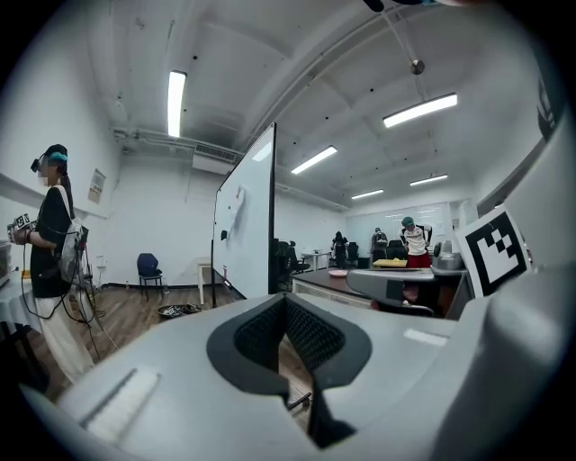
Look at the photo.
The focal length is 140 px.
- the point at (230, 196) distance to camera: 3.1 ft
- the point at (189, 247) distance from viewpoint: 8.8 ft
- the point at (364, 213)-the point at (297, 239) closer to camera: the point at (297, 239)
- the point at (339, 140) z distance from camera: 9.4 ft
